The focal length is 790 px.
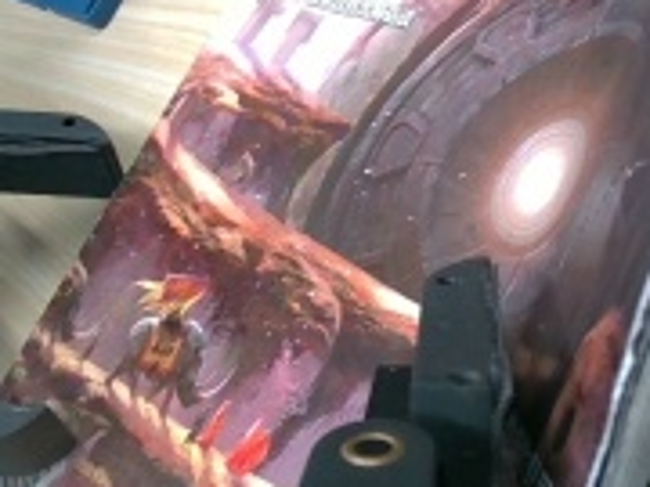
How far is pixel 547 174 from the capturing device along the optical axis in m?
0.115

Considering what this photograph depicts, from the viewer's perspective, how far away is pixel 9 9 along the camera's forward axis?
329mm

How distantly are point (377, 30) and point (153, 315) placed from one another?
0.080 meters

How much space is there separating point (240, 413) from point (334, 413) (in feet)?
0.106

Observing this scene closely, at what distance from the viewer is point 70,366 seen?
197 millimetres

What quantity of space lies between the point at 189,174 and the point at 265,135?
0.077ft

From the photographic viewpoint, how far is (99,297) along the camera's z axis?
20.1cm

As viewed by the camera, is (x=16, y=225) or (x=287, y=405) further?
(x=16, y=225)

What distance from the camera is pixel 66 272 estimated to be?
9.04 inches

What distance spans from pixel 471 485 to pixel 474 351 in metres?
0.013

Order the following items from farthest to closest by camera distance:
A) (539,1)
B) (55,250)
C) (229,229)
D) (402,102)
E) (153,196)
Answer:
(55,250) > (153,196) > (229,229) > (402,102) > (539,1)

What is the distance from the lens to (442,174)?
13.2 cm

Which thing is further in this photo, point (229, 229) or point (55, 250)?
point (55, 250)

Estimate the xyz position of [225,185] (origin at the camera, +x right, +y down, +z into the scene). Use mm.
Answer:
(-21, -13, 184)

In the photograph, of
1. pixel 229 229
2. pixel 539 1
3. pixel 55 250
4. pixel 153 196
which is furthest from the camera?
pixel 55 250

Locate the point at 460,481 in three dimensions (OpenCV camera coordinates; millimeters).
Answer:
(13, 23, 73)

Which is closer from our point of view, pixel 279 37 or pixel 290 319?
pixel 290 319

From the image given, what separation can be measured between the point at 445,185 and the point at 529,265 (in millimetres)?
34

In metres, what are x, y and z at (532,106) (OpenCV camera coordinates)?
(0.034, -0.023, 0.127)

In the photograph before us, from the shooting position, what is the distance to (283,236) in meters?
0.165

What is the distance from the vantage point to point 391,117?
0.156 metres

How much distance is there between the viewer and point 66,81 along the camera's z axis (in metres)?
0.274

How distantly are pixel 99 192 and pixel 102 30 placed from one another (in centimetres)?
7.8
